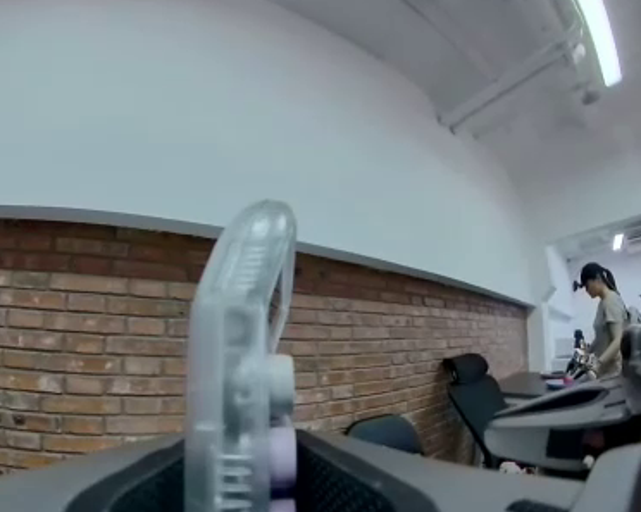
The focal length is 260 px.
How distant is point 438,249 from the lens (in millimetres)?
1378

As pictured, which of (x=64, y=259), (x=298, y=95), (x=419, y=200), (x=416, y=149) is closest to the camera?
(x=64, y=259)

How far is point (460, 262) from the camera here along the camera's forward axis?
4.969 feet

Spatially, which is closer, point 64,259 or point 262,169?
point 64,259

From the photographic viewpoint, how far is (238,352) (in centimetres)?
6.9

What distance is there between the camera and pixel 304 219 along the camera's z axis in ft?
2.853

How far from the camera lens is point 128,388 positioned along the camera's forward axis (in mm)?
508

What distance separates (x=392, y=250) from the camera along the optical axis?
1114mm

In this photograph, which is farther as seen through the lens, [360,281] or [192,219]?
[360,281]

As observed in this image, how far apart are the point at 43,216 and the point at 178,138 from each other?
44.5 centimetres

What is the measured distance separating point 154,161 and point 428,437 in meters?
1.701

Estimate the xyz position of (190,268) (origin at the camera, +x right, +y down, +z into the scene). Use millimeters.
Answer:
(-394, 27, 729)

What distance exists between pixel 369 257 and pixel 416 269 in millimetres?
310

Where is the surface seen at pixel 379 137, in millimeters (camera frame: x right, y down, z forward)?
(319, -610, 1362)

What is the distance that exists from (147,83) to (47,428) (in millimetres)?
1106

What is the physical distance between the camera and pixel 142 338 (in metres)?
0.578

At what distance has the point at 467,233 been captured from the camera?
170.4 cm
